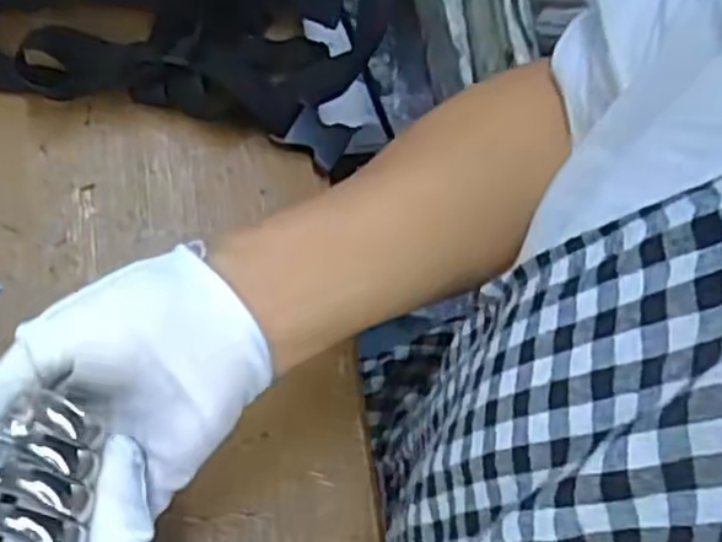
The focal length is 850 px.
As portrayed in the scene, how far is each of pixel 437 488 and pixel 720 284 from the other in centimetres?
12.3

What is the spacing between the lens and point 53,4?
481 millimetres

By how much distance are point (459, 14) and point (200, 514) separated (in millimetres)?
523

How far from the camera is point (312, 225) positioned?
0.342m

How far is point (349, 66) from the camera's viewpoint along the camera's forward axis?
0.524m

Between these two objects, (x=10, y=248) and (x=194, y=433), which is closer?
(x=194, y=433)

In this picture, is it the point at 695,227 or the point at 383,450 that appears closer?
the point at 695,227

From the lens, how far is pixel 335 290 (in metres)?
0.339

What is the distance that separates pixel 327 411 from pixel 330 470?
30mm

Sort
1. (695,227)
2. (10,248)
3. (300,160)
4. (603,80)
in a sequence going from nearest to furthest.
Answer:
(695,227) → (603,80) → (10,248) → (300,160)

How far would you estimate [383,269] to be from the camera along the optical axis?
0.351 meters

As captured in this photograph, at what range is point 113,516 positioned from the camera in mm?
267

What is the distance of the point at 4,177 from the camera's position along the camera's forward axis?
45.8 cm

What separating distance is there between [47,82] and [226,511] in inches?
10.03

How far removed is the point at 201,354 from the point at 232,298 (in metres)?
0.024

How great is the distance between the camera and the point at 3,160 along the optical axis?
462mm

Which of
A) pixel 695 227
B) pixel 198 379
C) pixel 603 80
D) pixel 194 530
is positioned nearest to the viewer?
pixel 695 227

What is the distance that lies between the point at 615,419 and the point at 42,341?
188 mm

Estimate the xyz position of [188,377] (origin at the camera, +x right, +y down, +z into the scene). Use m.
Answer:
(-0.064, 0.039, 0.302)

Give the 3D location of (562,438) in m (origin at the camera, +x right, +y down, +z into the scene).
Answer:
(0.055, 0.047, 0.244)

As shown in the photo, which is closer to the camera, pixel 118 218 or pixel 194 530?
pixel 194 530

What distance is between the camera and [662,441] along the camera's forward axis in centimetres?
20.9

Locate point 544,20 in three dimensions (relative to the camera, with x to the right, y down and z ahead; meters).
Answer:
(0.132, -0.186, 0.705)
